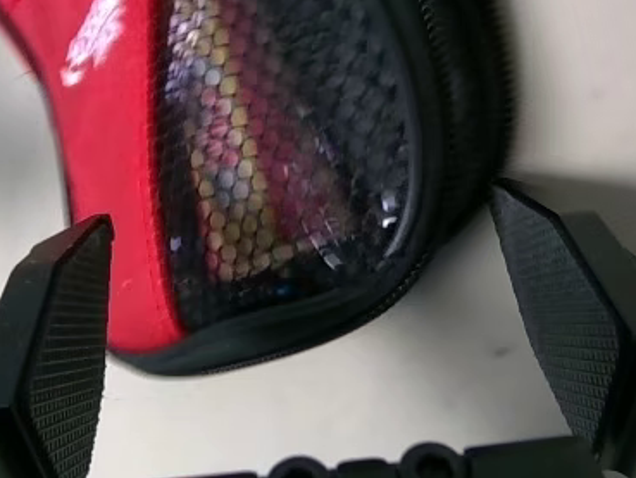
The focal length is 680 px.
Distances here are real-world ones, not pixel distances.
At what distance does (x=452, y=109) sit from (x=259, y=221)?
0.046 meters

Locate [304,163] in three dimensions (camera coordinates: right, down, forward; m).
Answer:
(-0.003, -0.015, 0.135)

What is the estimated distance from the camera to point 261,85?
5.47 inches

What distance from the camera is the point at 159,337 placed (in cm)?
16.1

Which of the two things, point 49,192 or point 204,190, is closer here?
point 204,190

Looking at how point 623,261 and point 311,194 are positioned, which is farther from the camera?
point 311,194

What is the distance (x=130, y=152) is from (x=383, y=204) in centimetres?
7.0

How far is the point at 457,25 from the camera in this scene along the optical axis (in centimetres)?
12.2

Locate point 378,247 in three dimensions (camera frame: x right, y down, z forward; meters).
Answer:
(0.011, 0.001, 0.126)

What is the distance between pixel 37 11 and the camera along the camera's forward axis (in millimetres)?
183

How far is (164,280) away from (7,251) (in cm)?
10.8

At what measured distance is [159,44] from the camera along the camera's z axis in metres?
0.152

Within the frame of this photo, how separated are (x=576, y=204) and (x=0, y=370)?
0.330ft

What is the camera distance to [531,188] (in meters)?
0.132

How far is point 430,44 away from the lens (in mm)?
118

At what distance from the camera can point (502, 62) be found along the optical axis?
0.131m

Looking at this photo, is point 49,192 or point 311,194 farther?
point 49,192
